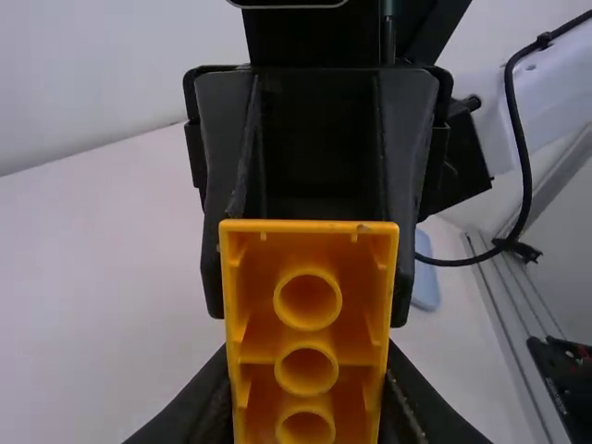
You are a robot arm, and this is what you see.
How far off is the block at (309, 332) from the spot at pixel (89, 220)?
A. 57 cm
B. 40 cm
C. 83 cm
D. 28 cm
B
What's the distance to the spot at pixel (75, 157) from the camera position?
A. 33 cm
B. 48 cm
B
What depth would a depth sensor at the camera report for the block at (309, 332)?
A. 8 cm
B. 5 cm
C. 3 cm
A
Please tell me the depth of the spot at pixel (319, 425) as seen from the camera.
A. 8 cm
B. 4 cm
A
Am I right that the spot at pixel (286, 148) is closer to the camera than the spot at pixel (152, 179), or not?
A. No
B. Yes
B
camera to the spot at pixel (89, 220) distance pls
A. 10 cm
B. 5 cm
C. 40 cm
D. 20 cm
C
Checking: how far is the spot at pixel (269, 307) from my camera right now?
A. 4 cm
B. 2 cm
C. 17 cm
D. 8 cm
D
